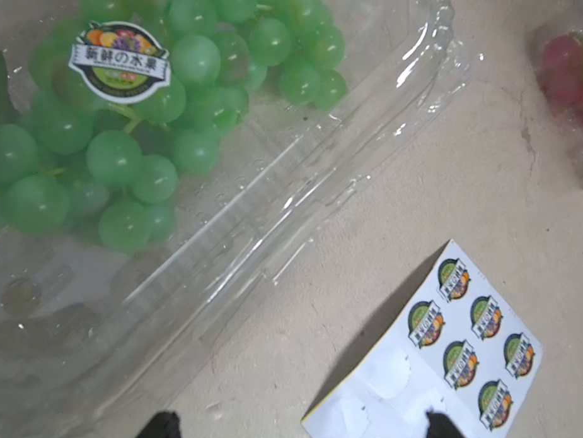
- camera proximity the white sticker sheet at (447,385) vs the round sticker at (119,60): the round sticker
- point (350,69) vs point (150,136) depth delta: 2.5 inches
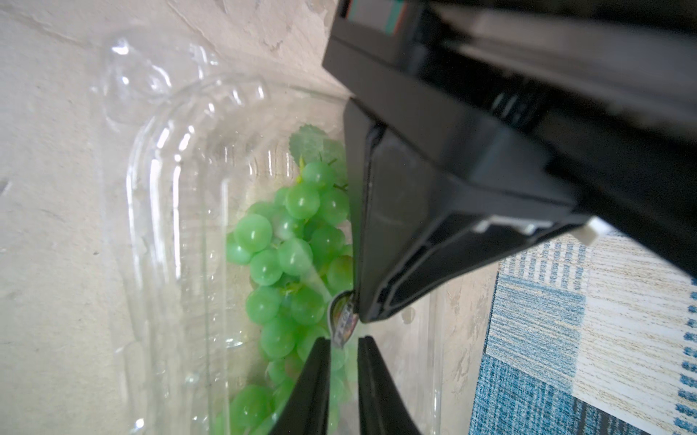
- camera proximity point (569,262) vs point (60,260): point (60,260)
- point (482,333) vs point (74,315) depth delta: 10.8 inches
